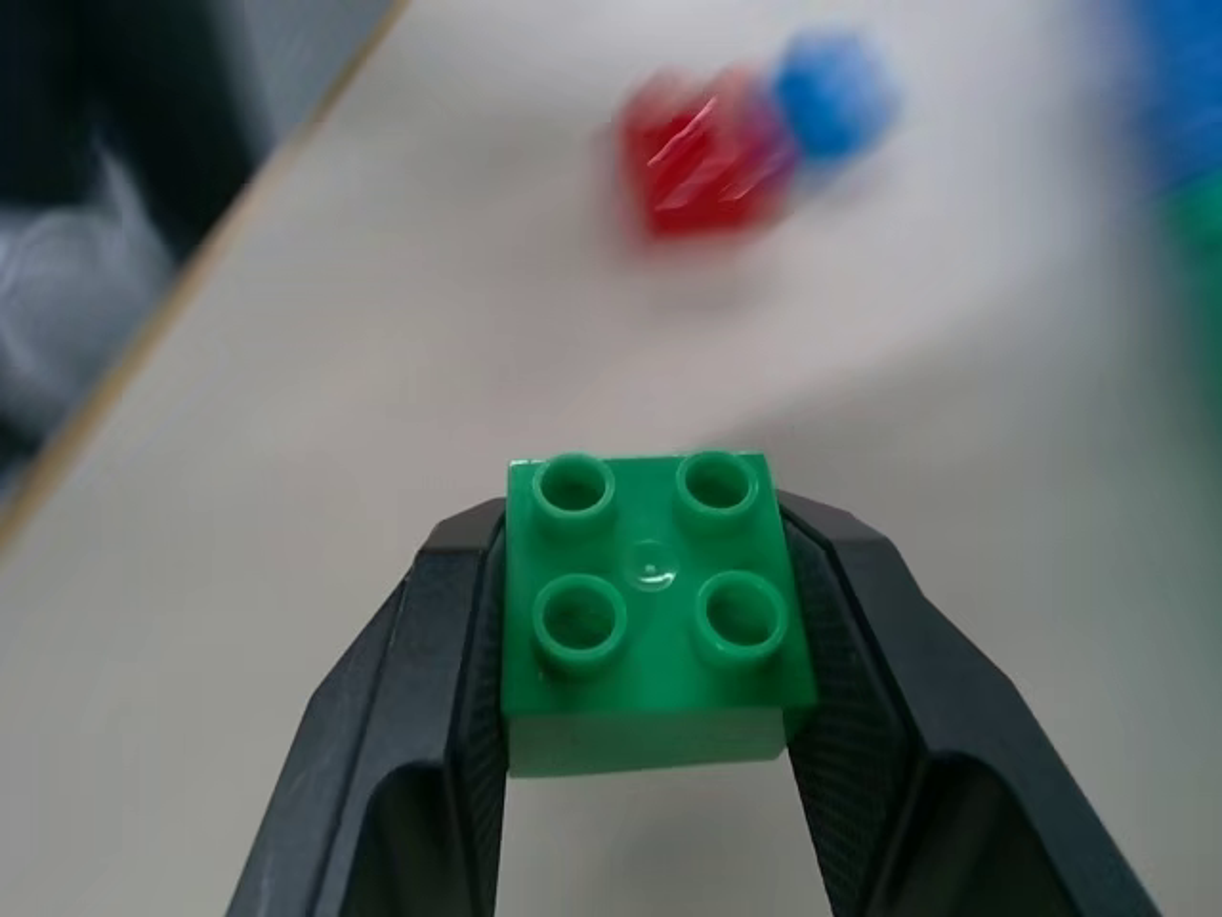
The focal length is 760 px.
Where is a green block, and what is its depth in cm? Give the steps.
Pixel: (650, 606)
Edge pixels: (504, 619), (797, 596)
Apparent size = sqrt((797 - 504)**2 + (619 - 596)**2) = 294 px
Actual size ~ 3.0 cm
Distance = focal length * actual size / apparent size = 760 * 3.0 / 294 = 7.8 cm
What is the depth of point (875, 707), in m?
0.061
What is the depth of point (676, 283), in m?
0.174
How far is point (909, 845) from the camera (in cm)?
6.1
